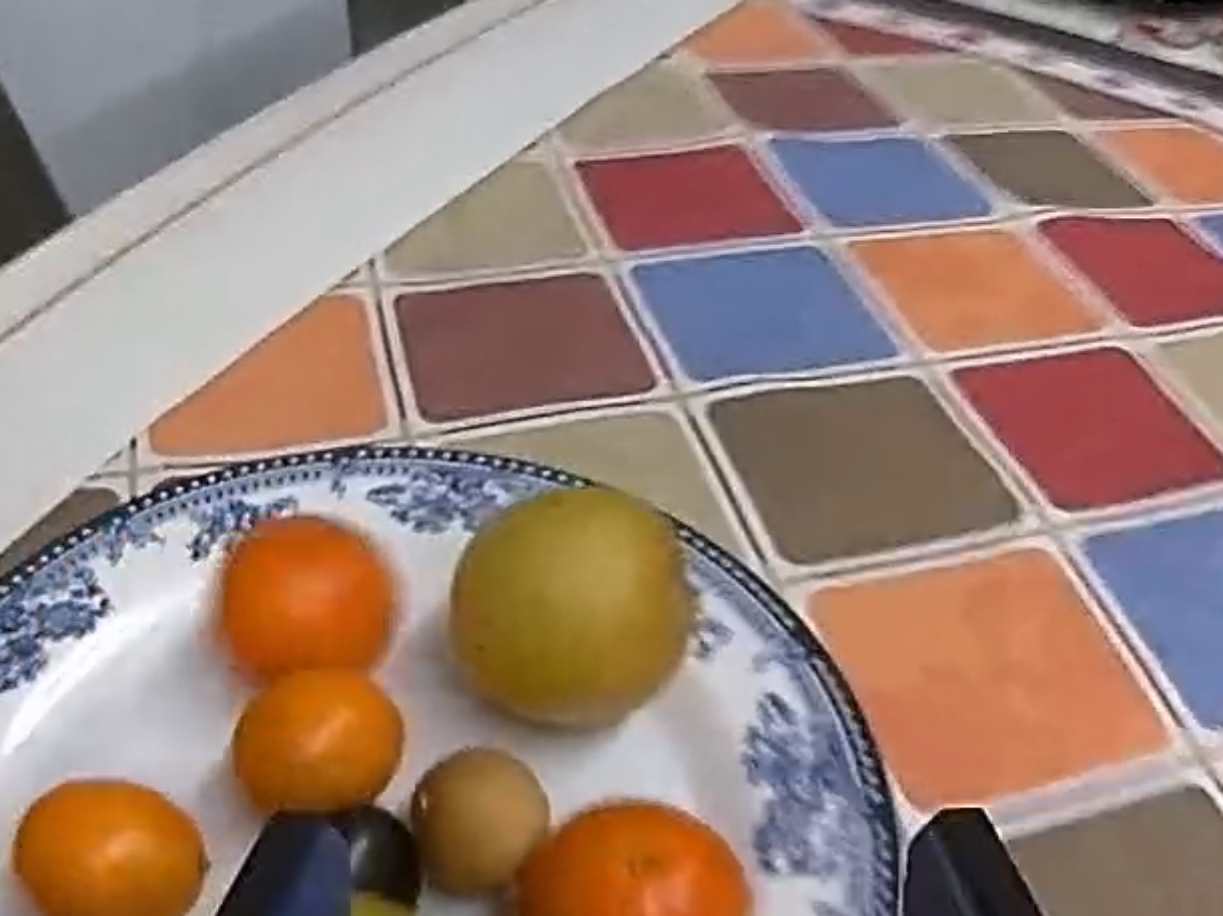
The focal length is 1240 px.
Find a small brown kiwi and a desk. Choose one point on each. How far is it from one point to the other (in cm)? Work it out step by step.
Small brown kiwi: at (484, 820), depth ≈ 21.6 cm
Desk: at (289, 129), depth ≈ 47.4 cm
Difference in the image plane ≈ 23.7 cm
Depth difference = 47.4 - 21.6 = 25.8 cm
Total distance = √(difference in the image plane² + depth difference²) = √(23.7² + 25.8²) = 35.0 cm
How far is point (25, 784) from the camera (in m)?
0.24
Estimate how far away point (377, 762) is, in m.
0.23
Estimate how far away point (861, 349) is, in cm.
36.4
